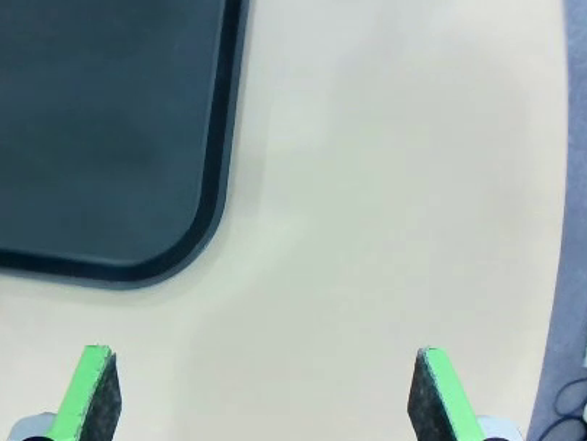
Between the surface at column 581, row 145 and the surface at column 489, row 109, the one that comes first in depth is the surface at column 489, row 109.
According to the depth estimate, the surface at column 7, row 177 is 10.9 in from the camera.
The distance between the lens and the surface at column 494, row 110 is 13.2 in.
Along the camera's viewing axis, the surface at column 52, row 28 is 11.1 in out.
